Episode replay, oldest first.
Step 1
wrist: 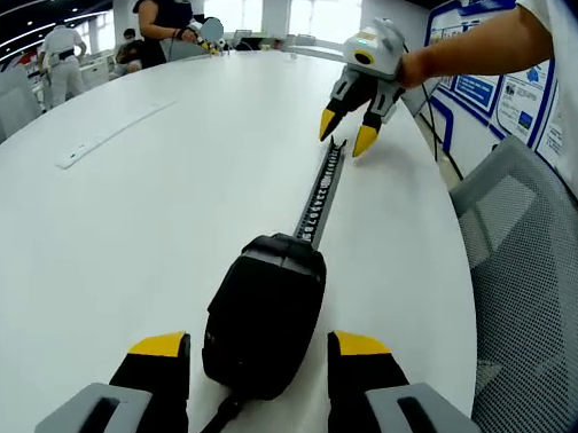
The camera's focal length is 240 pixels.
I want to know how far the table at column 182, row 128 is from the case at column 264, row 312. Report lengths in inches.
About 15 in.
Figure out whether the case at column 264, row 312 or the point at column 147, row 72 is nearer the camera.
The case at column 264, row 312.
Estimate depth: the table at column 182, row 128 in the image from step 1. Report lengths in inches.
About 15 in.
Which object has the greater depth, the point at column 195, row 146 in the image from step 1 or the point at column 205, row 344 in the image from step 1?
The point at column 195, row 146 in the image from step 1.
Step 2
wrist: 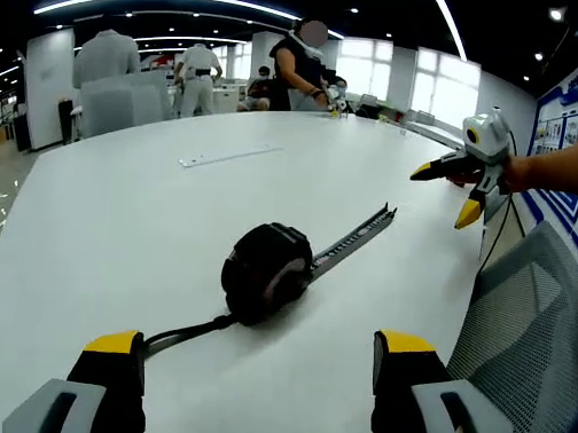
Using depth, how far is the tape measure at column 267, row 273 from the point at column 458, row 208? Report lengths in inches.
About 23 in.
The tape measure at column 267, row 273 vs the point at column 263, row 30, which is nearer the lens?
The tape measure at column 267, row 273.
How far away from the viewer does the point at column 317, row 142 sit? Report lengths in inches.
About 32 in.
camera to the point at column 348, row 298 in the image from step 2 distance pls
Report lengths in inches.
About 10 in.
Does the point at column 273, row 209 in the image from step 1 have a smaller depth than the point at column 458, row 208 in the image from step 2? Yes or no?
Yes.
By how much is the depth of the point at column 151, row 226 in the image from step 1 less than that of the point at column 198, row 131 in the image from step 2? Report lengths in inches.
23 in.
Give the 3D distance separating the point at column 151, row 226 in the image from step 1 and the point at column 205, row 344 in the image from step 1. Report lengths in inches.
About 6 in.
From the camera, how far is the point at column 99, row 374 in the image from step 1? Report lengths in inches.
About 4 in.
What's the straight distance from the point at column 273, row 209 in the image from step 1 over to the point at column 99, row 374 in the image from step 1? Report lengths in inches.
About 9 in.
